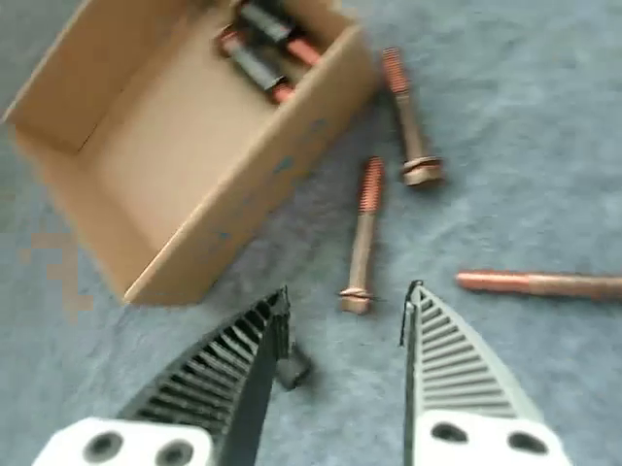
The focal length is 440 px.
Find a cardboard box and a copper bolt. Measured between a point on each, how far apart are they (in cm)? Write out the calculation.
Cardboard box: at (165, 159), depth ≈ 26.4 cm
Copper bolt: at (357, 296), depth ≈ 19.8 cm
Difference across the image ≈ 13.0 cm
Depth difference = 26.4 − 19.8 = 6.6 cm
Total distance = √(difference across the image² + depth difference²) = √(13.0² + 6.6²) = 14.6 cm
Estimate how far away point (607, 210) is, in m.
0.175
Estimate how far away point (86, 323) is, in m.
0.274
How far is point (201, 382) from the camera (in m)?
0.091
